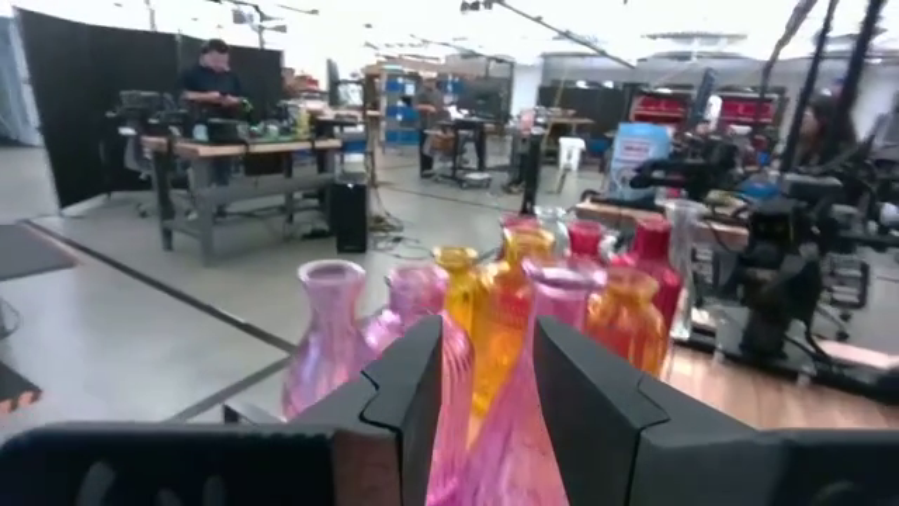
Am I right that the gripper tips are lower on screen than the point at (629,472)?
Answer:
No.
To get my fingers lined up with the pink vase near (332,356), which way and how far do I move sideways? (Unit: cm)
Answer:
Estimate: 7.6 cm left.
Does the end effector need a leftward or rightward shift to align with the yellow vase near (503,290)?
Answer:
Easy: right.
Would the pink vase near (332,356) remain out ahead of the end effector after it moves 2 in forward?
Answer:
yes
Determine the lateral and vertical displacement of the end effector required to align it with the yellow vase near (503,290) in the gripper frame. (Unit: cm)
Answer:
Move 2.2 cm right and 6.3 cm down.
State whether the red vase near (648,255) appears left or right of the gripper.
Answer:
Right for the red vase near (648,255).
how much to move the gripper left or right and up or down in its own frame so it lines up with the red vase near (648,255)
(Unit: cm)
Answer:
It's 14.3 cm right and 6.5 cm down in the gripper's frame.
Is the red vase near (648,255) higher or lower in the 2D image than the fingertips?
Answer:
In the 2D image, the red vase near (648,255) appears higher than the fingertips.
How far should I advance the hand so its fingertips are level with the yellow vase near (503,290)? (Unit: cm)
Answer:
Something like 16.8 cm.
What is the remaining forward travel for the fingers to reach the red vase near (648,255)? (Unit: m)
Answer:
Approximately 0.241 m.
